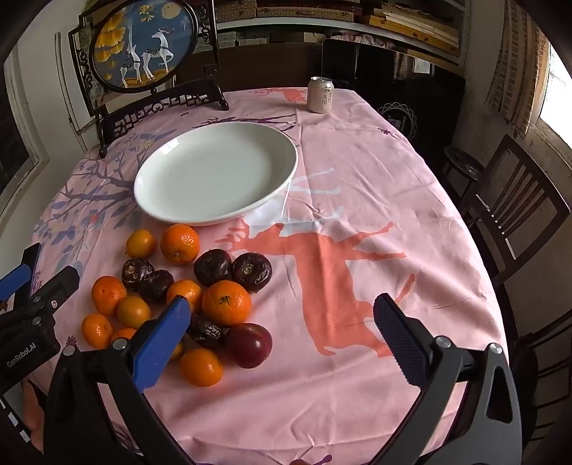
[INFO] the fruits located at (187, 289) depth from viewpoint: 0.19 m
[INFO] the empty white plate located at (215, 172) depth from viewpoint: 0.33 m
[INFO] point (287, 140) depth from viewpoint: 0.33 m
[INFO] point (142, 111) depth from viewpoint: 0.46 m
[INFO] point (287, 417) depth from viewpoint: 0.13 m
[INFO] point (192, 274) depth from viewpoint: 0.23 m
